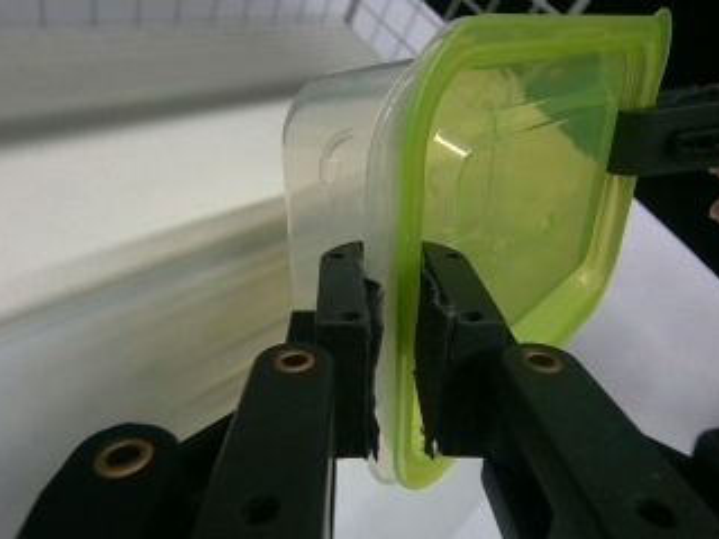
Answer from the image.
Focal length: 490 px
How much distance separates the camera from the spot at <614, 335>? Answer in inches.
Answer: 13.1 in.
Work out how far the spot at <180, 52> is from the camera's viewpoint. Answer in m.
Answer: 0.286 m.
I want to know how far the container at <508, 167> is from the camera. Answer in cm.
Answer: 17.0 cm.
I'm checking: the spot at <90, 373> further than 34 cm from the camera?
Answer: No.
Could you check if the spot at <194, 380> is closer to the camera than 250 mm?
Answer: Yes.
